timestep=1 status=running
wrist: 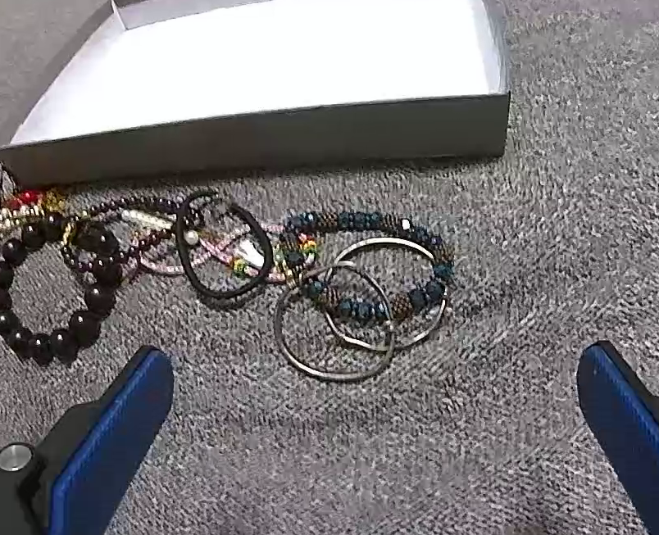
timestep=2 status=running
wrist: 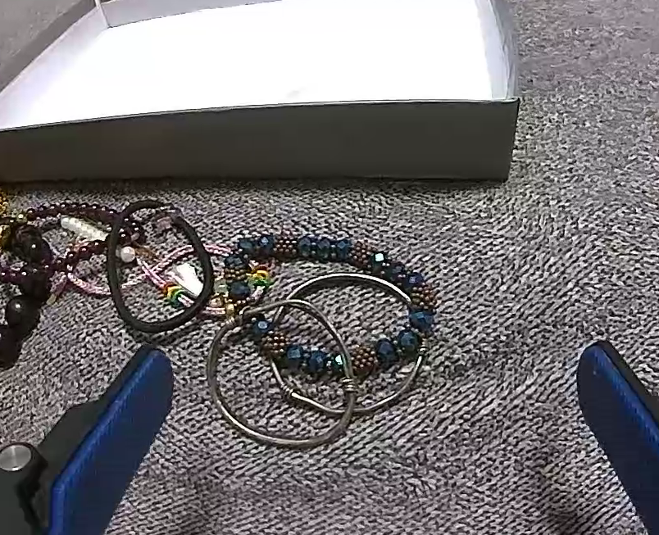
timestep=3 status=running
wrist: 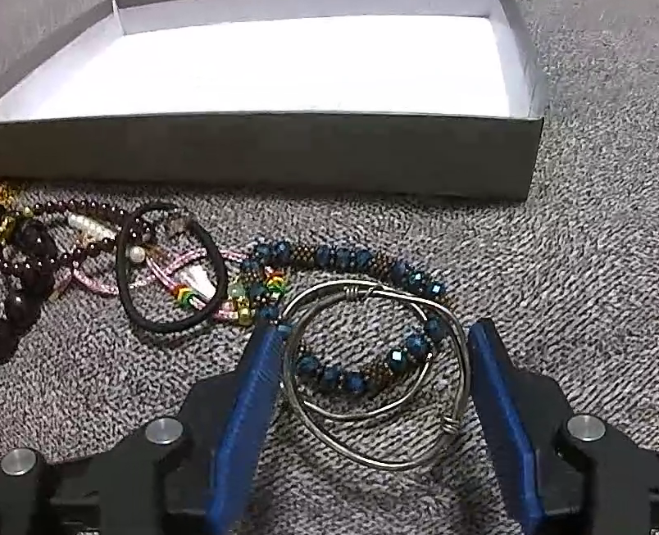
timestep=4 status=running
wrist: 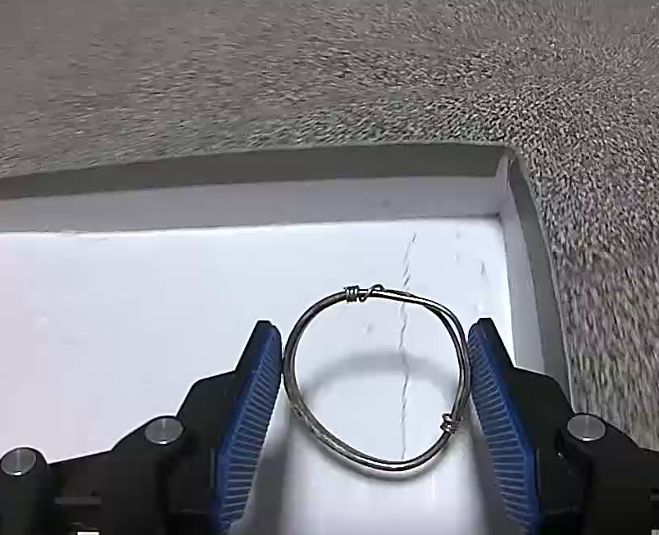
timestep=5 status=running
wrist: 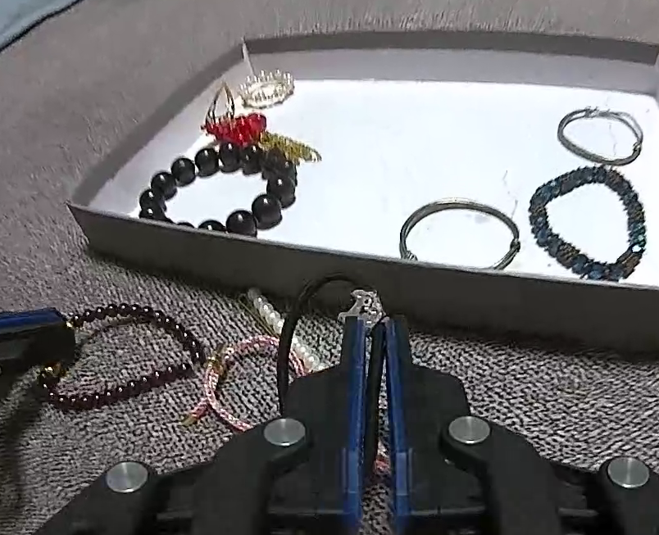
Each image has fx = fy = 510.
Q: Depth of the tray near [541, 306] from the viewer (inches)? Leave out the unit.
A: 6.0
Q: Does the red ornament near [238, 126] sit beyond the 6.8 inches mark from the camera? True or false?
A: true
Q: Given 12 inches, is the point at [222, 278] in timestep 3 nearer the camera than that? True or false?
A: true
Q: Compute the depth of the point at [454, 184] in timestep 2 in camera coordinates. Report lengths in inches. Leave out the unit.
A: 7.3
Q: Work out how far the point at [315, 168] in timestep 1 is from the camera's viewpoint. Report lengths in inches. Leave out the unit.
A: 9.3
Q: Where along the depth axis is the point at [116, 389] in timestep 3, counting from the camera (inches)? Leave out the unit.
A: 6.1
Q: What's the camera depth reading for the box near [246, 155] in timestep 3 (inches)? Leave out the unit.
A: 7.4
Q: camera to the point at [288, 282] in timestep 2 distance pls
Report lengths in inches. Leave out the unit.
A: 6.8
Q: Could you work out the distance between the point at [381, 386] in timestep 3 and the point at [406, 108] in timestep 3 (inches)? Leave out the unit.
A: 5.6
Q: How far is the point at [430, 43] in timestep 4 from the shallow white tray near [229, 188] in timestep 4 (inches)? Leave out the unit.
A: 5.4
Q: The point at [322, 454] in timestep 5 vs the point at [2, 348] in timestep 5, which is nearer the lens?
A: point at [322, 454] in timestep 5
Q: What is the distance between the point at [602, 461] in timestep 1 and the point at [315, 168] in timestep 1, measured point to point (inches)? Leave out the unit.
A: 7.0
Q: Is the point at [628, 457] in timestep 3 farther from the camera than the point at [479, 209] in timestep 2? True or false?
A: false
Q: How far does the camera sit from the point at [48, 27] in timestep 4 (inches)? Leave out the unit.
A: 14.0
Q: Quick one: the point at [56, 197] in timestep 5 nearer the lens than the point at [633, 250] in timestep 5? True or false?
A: false
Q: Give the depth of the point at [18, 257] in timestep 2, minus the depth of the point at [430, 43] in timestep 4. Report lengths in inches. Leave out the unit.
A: -1.8
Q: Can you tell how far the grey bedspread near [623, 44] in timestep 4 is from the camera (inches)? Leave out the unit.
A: 8.4
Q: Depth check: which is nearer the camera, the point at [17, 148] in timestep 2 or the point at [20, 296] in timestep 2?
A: point at [20, 296] in timestep 2
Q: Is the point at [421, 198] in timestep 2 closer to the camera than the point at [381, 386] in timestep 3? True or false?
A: false
